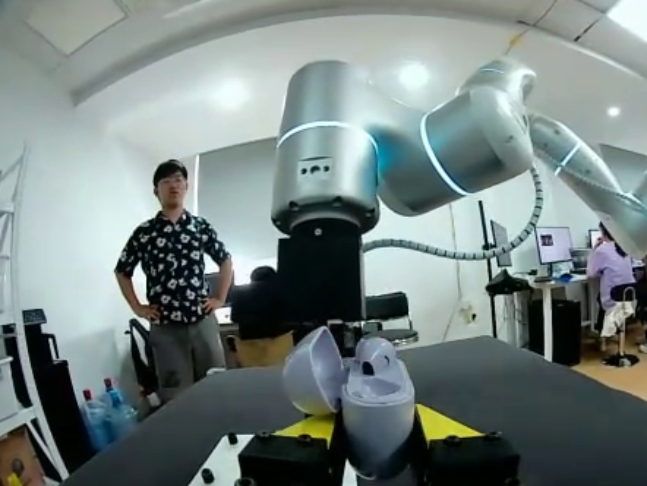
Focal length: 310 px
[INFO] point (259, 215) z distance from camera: 10.0 feet
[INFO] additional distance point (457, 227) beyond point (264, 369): 7.2 feet
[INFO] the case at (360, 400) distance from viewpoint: 0.3 feet
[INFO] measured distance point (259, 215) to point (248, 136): 2.8 feet
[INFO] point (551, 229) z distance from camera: 6.9 feet
